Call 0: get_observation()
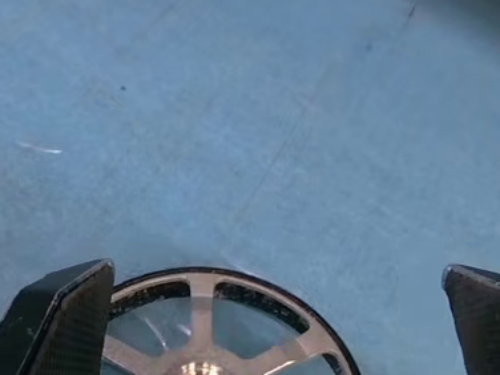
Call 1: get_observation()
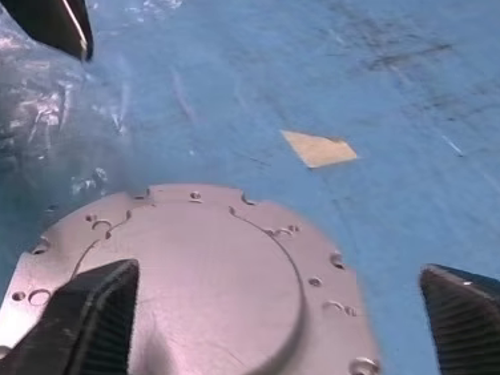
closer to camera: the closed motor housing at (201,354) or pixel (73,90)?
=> the closed motor housing at (201,354)
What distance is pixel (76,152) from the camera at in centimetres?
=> 22.1 cm
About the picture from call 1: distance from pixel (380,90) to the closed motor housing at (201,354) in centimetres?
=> 19.1 cm
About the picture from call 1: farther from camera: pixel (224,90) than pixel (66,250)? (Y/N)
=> Y
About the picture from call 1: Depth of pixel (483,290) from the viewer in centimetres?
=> 8.3 cm
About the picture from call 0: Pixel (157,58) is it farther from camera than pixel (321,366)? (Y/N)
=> Y
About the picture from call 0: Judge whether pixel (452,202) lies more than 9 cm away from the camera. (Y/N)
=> Y
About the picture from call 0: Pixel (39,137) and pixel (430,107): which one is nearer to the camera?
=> pixel (39,137)
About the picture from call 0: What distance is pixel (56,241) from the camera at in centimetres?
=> 15.7 cm
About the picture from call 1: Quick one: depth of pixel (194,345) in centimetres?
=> 11.3 cm
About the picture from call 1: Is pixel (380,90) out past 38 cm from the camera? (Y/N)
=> N
